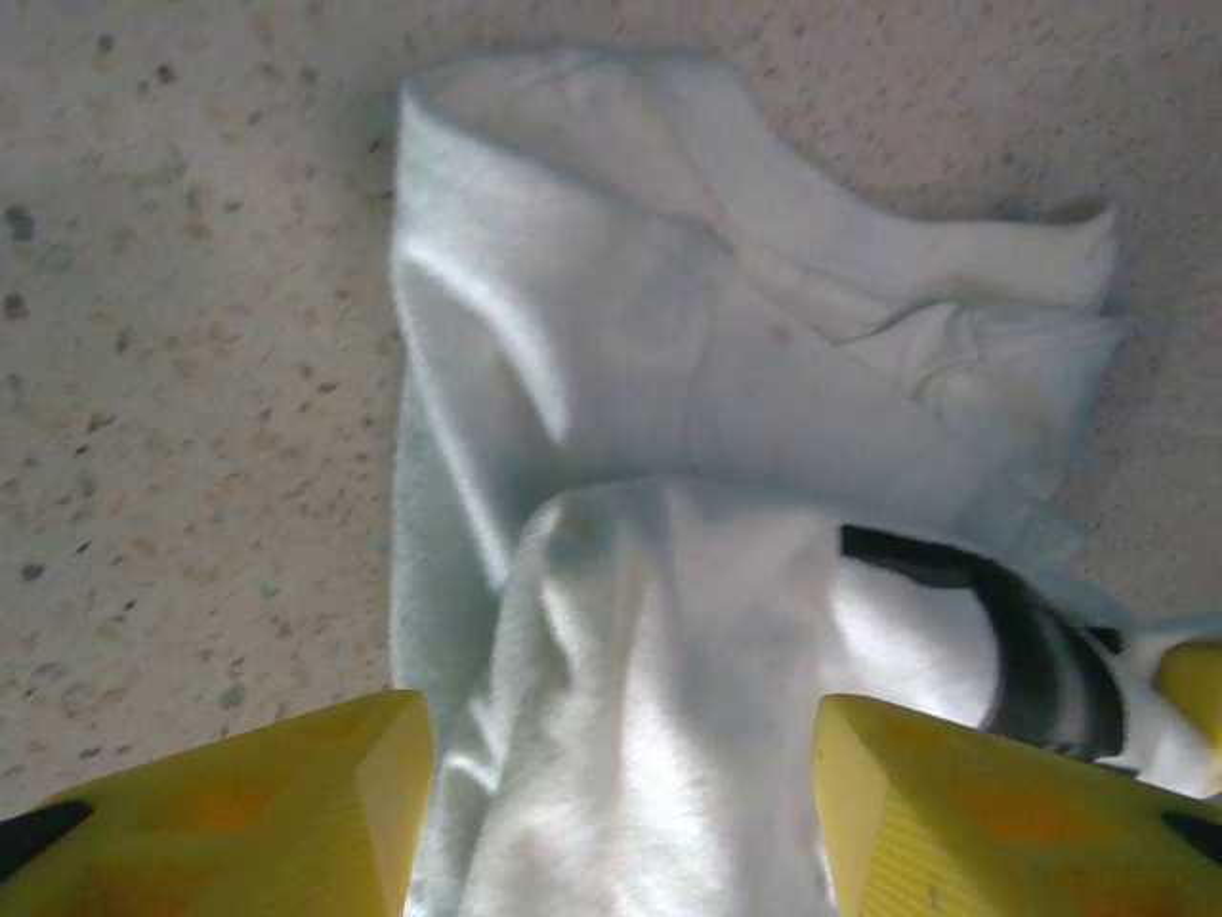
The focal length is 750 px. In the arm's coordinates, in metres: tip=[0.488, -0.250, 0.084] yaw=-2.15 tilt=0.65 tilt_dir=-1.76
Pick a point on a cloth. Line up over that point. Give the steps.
Cloth: pixel (697, 367)
Spot straight below the gripper: (504, 631)
Error right in the image ~ 0.062 m
Error up in the image ~ 0.036 m
Image right, in the arm's axes = (cos(yaw), sin(yaw)) = (cos(-2.15), sin(-2.15)) = (-0.547, -0.837)
Image up, in the arm's axes = (-sin(yaw), cos(yaw)) = (0.837, -0.547)
Move = error right * image right + error up * image up = 0.062 * (-0.547, -0.837) + 0.036 * (0.837, -0.547) = (-0.004, -0.072) m
Target = tip + move = (0.488, -0.250) + (-0.004, -0.072) = (0.484, -0.322) m
Length of the move = sqrt((-0.004)**2 + (-0.072)**2) = 0.072 m
Lined up already (within 0.02 m)? 0.072 >= 0.02, so no
